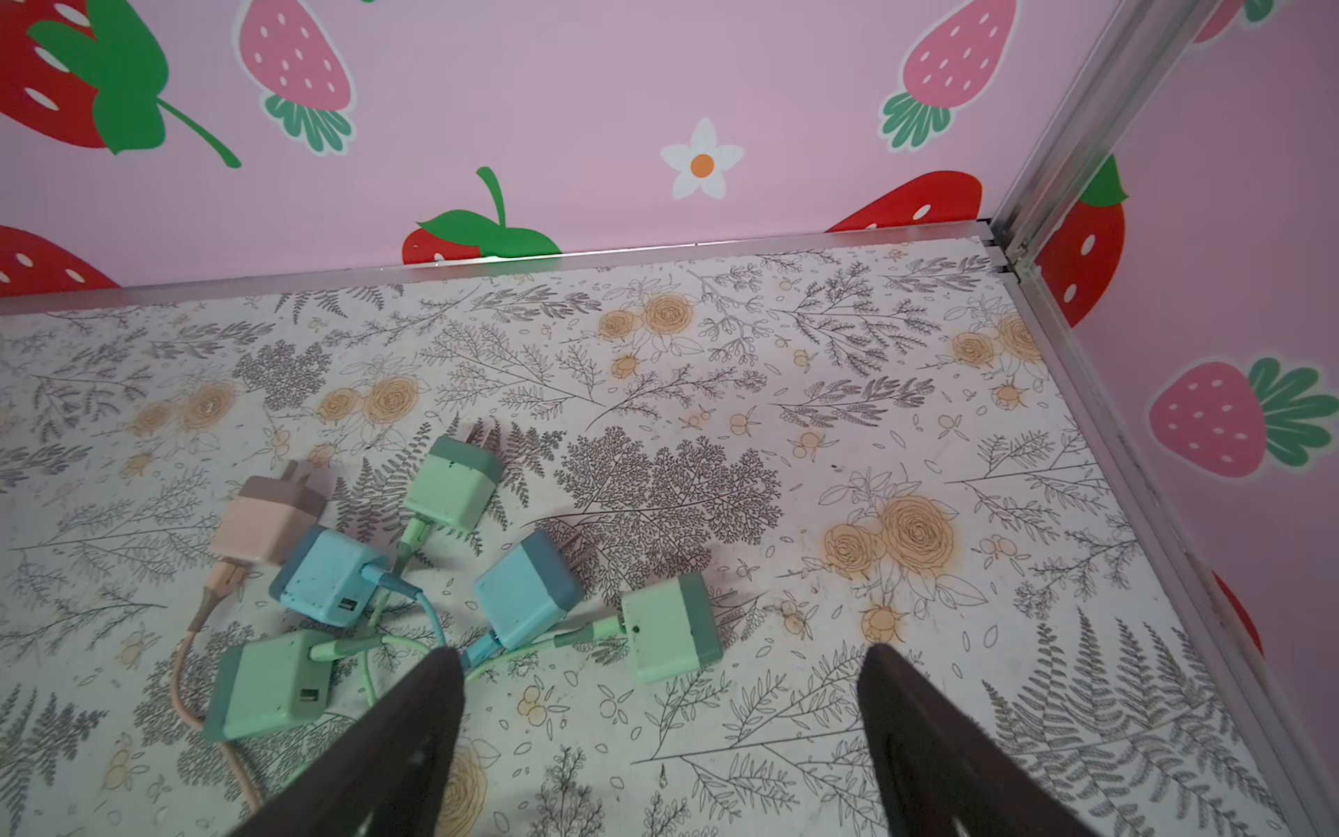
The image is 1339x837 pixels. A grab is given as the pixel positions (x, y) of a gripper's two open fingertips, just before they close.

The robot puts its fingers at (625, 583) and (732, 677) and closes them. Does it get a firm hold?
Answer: Yes

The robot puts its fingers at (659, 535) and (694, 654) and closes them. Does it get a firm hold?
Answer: No

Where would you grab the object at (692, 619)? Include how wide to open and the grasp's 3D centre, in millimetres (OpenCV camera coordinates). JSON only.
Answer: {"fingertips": [[666, 575], [680, 693]], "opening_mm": 55, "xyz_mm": [6, 112, 251]}

